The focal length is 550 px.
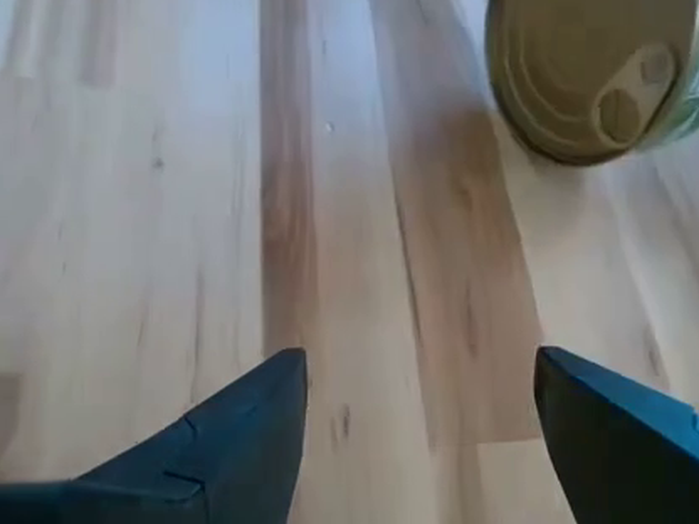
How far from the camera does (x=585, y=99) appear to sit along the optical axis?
0.176 m

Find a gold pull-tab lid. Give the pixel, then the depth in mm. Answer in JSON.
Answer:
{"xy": [615, 61], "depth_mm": 164}

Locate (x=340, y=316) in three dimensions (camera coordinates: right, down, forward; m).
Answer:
(-0.002, 0.016, 0.160)

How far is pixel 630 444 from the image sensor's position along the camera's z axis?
7.0cm

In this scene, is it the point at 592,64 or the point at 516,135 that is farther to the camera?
the point at 516,135

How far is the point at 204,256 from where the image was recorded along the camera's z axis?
0.159 m

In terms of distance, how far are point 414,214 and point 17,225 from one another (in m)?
0.116

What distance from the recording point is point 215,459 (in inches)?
2.51

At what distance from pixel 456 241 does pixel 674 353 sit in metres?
0.084

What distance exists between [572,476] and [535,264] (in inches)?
4.17

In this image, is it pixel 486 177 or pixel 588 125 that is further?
pixel 486 177

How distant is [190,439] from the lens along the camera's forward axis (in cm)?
6.9

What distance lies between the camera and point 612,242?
7.71 inches

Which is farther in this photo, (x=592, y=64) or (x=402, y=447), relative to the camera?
(x=592, y=64)

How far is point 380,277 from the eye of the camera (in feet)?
0.553

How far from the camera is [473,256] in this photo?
7.08 inches

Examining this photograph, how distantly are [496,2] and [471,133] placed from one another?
0.048m

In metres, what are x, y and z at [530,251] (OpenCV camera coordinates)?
(0.063, -0.004, 0.186)
